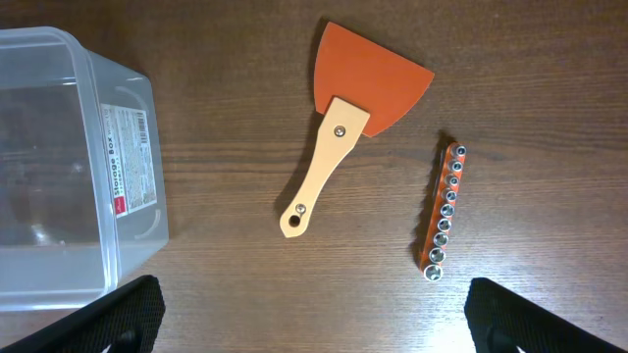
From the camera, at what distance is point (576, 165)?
0.902ft

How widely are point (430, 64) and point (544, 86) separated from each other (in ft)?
0.32

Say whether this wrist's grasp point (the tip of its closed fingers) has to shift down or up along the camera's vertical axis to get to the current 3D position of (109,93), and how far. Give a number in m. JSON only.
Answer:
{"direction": "up", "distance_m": 0.091}

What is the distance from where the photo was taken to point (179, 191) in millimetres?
307

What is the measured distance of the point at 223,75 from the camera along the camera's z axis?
291 mm

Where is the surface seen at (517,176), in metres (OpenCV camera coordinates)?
(0.183, 0.000, 0.280)

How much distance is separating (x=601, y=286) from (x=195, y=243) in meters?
0.38

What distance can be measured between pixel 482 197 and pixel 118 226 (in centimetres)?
29.2

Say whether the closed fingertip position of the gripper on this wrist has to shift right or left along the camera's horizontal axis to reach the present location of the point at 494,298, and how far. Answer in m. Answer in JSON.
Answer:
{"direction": "right", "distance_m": 0.047}

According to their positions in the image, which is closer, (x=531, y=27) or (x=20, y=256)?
(x=531, y=27)

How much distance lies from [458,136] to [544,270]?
0.479 ft

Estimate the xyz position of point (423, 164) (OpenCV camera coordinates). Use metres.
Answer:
(0.101, -0.010, 0.286)

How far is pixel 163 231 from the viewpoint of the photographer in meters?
0.29

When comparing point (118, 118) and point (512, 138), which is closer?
point (118, 118)

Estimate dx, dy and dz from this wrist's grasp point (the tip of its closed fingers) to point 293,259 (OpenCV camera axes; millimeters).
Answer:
(-16, 45, 211)

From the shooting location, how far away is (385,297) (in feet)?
0.99

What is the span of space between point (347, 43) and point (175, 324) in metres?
0.32

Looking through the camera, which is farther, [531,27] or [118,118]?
[531,27]

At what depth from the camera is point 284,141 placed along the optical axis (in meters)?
0.29

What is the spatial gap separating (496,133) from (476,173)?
3.8 centimetres

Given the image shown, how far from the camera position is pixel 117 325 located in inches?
2.93

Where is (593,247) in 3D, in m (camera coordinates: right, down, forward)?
(0.252, 0.064, 0.282)

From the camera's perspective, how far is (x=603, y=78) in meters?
0.27

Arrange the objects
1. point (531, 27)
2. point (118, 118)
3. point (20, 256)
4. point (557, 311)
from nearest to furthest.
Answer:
1. point (118, 118)
2. point (531, 27)
3. point (557, 311)
4. point (20, 256)

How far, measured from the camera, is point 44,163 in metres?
0.32

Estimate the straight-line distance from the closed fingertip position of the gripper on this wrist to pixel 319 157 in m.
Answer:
0.19

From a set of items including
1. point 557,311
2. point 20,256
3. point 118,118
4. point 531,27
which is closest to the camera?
point 118,118
